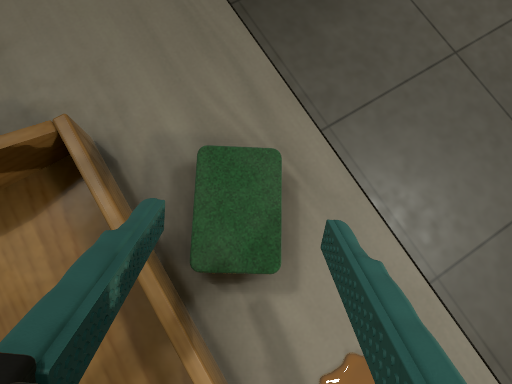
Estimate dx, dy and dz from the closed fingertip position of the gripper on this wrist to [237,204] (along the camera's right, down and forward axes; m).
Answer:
(-0.008, -0.007, 0.072)

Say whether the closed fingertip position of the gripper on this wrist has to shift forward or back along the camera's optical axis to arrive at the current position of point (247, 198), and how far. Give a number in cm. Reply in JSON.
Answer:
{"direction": "forward", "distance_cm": 7.4}

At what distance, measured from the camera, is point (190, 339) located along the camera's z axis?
0.21 metres

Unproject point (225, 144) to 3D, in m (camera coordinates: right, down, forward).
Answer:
(-0.026, -0.041, 0.285)

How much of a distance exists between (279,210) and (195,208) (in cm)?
6.1

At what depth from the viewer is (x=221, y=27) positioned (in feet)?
1.03

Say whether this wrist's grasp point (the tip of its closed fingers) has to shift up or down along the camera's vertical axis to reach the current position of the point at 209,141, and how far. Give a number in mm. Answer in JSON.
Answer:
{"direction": "up", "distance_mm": 60}

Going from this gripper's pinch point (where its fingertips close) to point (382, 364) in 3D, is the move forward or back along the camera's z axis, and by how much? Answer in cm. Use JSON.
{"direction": "back", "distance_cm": 7.4}

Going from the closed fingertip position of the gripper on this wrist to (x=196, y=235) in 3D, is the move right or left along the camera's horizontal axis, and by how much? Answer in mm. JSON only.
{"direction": "left", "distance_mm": 37}

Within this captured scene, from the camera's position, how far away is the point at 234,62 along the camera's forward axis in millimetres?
305

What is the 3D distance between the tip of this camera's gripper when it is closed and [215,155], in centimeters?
9.5

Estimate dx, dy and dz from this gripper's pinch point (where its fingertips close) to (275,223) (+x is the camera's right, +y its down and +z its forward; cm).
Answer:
(2.0, 0.6, 7.1)

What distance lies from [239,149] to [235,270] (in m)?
0.09

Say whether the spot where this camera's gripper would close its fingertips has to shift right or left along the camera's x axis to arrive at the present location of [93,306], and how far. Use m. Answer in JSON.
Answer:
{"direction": "left", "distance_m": 0.038}

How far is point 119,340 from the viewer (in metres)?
0.23

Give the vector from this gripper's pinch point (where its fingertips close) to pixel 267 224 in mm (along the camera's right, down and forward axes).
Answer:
(14, 7, 70)

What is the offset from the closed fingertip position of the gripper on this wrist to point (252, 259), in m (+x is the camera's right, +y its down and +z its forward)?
(0.003, 0.031, 0.063)

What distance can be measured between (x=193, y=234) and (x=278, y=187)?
71mm

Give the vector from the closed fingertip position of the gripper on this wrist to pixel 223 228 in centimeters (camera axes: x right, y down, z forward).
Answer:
(-1.8, 1.0, 6.7)

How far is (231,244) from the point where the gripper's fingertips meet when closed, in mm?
69
